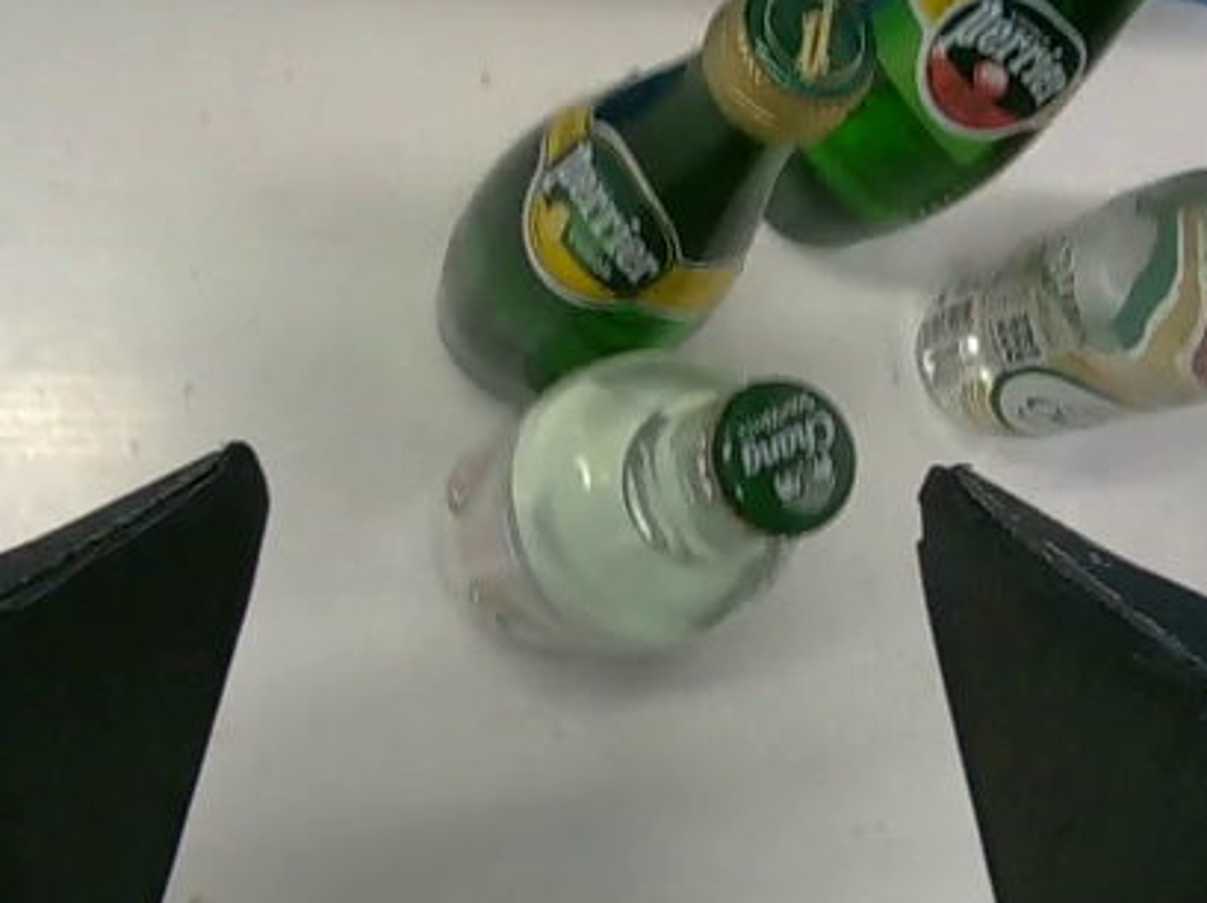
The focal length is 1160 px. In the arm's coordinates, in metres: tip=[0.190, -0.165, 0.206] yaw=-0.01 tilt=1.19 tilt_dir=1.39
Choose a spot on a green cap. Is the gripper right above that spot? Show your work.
Green cap: pixel (777, 438)
Where the gripper would land: (348, 583)
Offset right in the image ≈ 0.044 m
Offset up in the image ≈ 0.015 m
Image right, in the arm's axes = (cos(yaw), sin(yaw)) = (cos(-0.01), sin(-0.01)) = (1.000, -0.010)
Image up, in the arm's axes = (-sin(yaw), cos(yaw)) = (0.010, 1.000)
Move = offset right × image right + offset up × image up = 0.044 × (1.000, -0.010) + 0.015 × (0.010, 1.000) = (0.044, 0.015) m
New position = tip + move = (0.190, -0.165) + (0.044, 0.015) = (0.234, -0.150) m
Length of the move = √(0.044² + 0.015²) = 0.046 m
Lined up (within 0.02 m)? 0.046 ≥ 0.02, so no
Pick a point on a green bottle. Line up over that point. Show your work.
Green bottle: pixel (987, 33)
Where the gripper would land: (348, 583)
Offset right in the image ≈ 0.128 m
Offset up in the image ≈ 0.132 m
Image right, in the arm's axes = (cos(yaw), sin(yaw)) = (cos(-0.01), sin(-0.01)) = (1.000, -0.010)
Image up, in the arm's axes = (-sin(yaw), cos(yaw)) = (0.010, 1.000)
Move = offset right × image right + offset up × image up = 0.128 × (1.000, -0.010) + 0.132 × (0.010, 1.000) = (0.129, 0.131) m
New position = tip + move = (0.190, -0.165) + (0.129, 0.131) = (0.319, -0.034) m
Length of the move = √(0.129² + 0.131²) = 0.184 m
Lined up before the move (within 0.02 m)? 0.184 ≥ 0.02, so no
